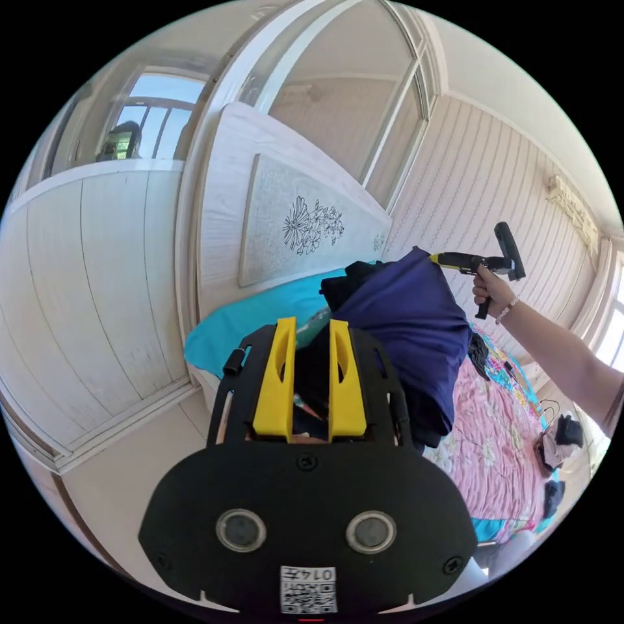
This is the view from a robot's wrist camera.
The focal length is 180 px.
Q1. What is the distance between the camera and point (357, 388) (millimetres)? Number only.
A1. 75

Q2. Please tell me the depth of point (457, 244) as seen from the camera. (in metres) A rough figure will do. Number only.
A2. 1.61

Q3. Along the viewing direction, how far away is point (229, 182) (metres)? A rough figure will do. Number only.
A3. 0.36

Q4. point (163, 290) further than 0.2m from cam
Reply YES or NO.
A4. YES

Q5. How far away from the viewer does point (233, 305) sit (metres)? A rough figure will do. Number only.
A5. 0.57

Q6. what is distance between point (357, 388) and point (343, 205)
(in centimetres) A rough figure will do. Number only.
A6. 96

